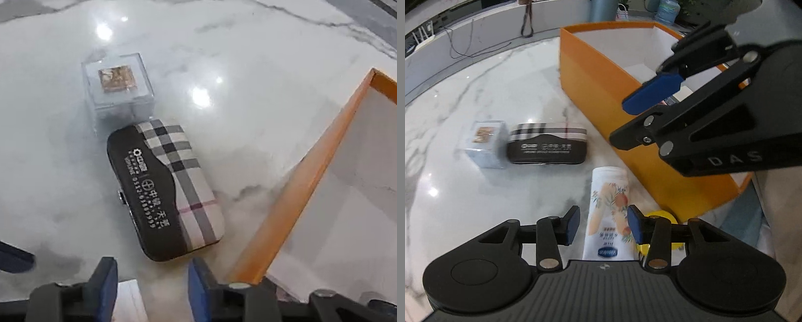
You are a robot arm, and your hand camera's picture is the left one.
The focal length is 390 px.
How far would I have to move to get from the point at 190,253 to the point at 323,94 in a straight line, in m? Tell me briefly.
Around 0.212 m.
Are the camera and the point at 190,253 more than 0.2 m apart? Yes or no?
Yes
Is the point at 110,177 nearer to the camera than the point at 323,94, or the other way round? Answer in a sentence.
It's the point at 110,177.
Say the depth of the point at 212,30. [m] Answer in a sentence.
Its depth is about 0.392 m.
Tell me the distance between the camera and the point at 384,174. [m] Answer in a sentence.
It's 0.291 m away.
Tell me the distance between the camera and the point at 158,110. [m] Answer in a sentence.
The camera is 0.331 m from the point at 158,110.
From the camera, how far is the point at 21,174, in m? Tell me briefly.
Approximately 0.280 m.
